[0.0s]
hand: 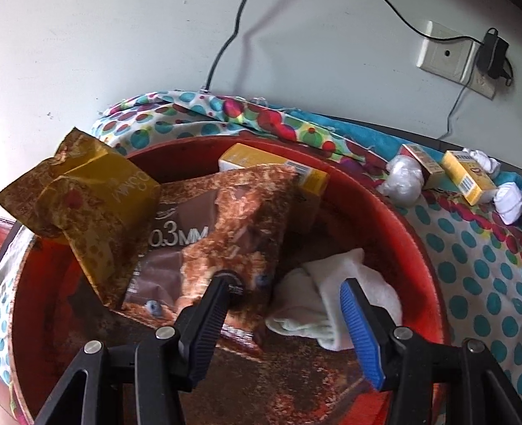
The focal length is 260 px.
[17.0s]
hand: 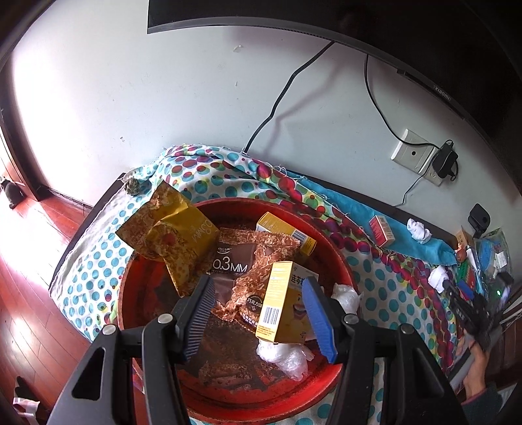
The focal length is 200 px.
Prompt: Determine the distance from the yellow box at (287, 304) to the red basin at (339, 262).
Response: approximately 13.8 cm

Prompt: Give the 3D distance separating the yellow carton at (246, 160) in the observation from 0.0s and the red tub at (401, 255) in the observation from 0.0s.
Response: approximately 14.9 cm

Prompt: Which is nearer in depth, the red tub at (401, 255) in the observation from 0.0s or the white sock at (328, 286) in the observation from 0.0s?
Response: the white sock

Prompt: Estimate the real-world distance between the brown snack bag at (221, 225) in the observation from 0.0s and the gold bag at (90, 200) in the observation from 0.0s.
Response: approximately 10.3 cm

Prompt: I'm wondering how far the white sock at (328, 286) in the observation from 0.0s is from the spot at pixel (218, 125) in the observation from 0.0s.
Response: approximately 24.6 cm

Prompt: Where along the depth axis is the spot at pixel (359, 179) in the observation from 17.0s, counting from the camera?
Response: approximately 42.7 cm

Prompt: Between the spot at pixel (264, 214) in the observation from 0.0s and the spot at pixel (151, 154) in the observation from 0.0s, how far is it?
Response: approximately 15.2 cm

